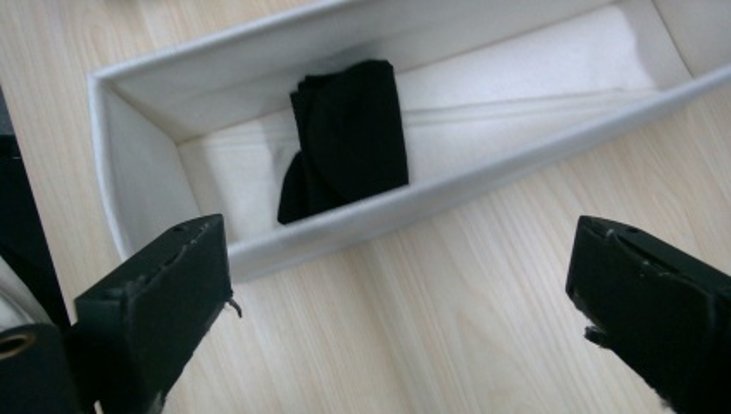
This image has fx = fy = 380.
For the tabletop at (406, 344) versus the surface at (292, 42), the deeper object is the tabletop at (406, 344).
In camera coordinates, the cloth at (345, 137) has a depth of 9.7 inches.
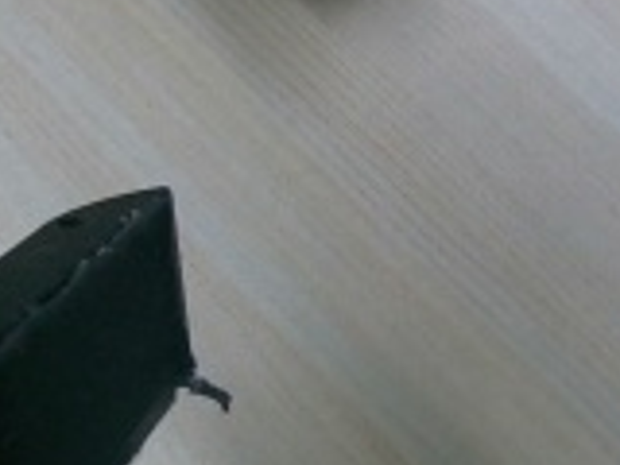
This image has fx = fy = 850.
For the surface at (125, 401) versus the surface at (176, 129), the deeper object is the surface at (176, 129).
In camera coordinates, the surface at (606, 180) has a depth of 6.9 inches.
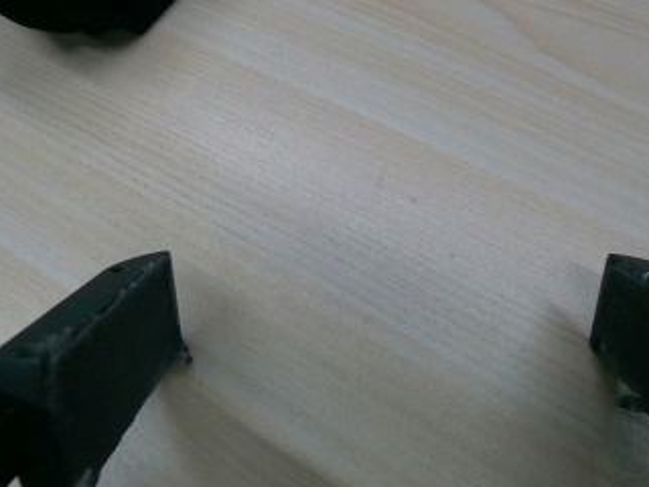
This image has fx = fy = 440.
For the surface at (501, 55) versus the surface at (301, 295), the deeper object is the surface at (501, 55).
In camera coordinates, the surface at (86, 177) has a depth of 4.8 inches.
